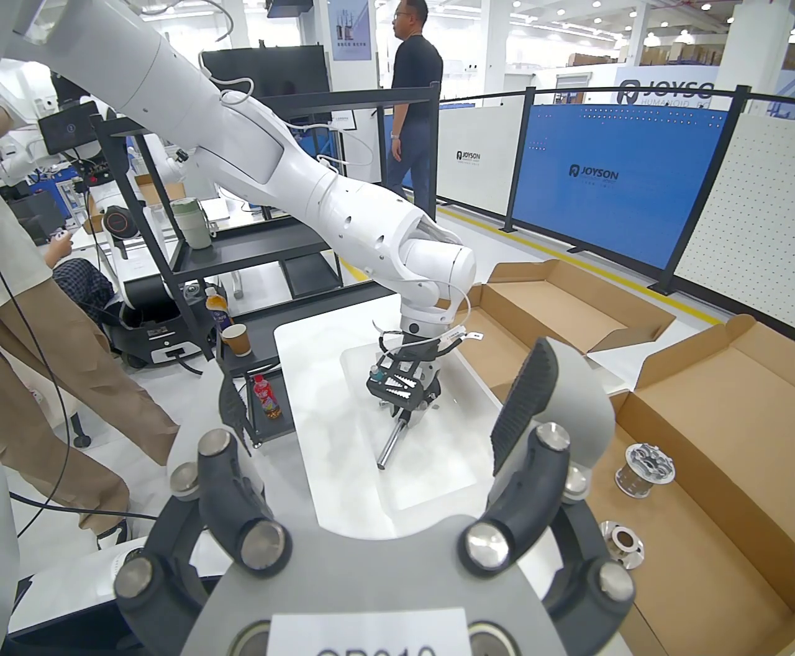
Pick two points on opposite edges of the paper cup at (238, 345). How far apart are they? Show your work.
Actual size ≈ 11.9 cm
Endpoints: (231, 325), (242, 356)
Apparent size = √((242 - 231)² + (356 - 325)²) = 33 px
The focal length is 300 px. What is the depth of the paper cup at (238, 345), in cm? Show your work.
Depth = focal length × actual size / apparent size = 300 × 11.9 / 33 = 108.2 cm
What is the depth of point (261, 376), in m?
1.159
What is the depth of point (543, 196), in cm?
250.6
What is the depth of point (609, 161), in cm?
195.6
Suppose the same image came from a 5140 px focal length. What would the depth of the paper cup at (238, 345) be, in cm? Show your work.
Depth = focal length × actual size / apparent size = 5140 × 11.9 / 33 = 1853.5 cm
